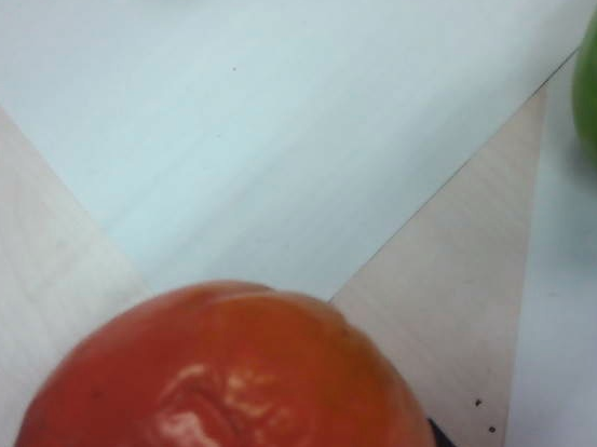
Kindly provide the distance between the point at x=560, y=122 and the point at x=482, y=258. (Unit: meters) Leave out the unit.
0.056

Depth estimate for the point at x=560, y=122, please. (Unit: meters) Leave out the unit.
0.174

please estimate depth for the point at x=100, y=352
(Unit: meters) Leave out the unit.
0.082

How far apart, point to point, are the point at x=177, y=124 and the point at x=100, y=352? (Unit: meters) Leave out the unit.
0.147

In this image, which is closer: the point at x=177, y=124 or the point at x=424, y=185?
point at x=424, y=185

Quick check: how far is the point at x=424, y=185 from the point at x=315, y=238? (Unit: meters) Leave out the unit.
0.044

